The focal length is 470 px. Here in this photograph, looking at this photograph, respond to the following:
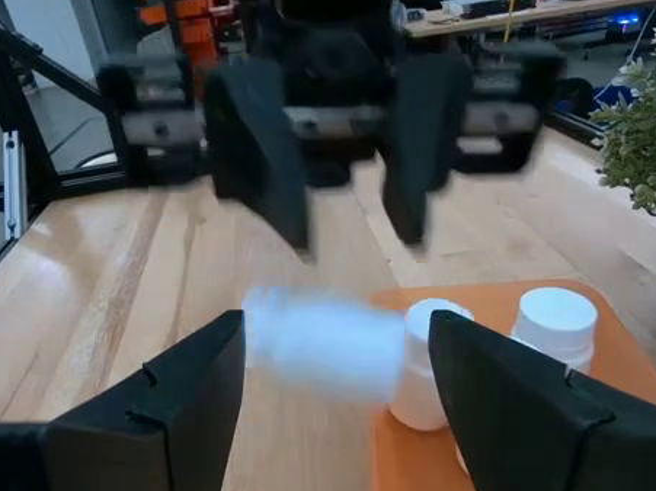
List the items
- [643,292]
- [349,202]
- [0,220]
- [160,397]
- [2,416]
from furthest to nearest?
[0,220], [349,202], [643,292], [2,416], [160,397]

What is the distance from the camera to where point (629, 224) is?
442mm

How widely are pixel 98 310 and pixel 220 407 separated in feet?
1.24

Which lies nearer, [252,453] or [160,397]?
[160,397]

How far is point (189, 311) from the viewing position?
393 millimetres

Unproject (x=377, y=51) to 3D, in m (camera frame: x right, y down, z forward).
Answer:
(0.019, -0.078, 0.191)

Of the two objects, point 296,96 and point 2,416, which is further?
point 2,416

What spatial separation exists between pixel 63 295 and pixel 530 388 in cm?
46.1

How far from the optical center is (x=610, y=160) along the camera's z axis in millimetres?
274

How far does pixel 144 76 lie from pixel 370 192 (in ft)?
1.28

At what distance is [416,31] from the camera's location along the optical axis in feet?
7.01

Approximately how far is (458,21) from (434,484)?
2288 mm

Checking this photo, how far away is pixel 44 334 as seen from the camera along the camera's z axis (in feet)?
1.25

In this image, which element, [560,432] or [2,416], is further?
[2,416]

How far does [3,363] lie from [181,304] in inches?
5.81

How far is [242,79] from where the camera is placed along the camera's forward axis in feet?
0.54

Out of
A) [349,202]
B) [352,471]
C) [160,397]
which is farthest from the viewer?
[349,202]

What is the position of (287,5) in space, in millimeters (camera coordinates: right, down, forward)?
(-17, -98, 191)

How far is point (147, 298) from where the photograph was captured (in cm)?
41.6

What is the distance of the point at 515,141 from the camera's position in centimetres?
21.4

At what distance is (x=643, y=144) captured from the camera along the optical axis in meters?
0.26

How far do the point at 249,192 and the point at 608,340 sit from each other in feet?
0.92

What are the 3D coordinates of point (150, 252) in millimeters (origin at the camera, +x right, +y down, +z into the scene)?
(-190, 7, 487)
